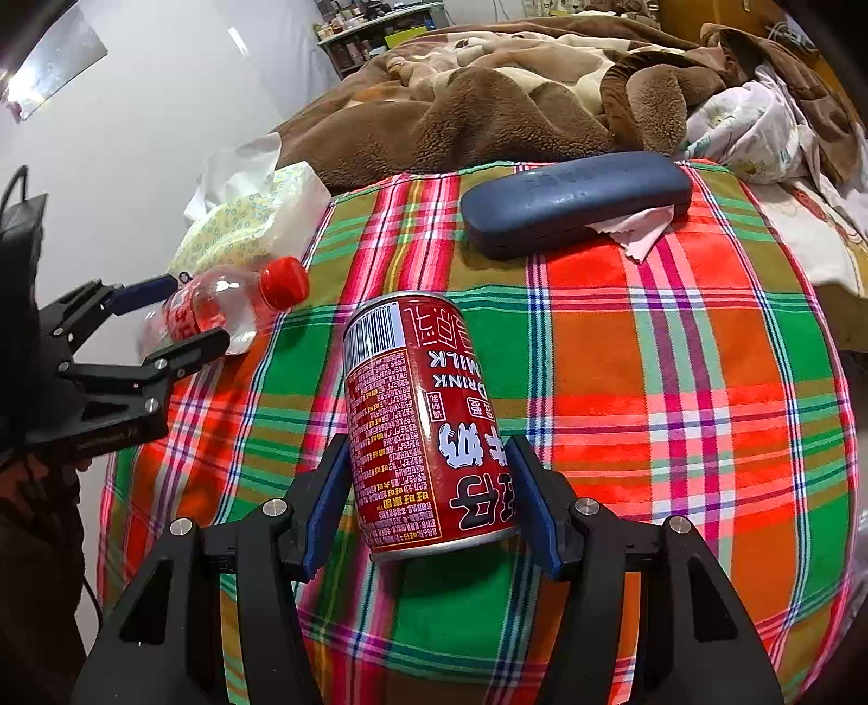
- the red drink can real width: 4.6 centimeters.
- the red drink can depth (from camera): 8.4 centimeters.
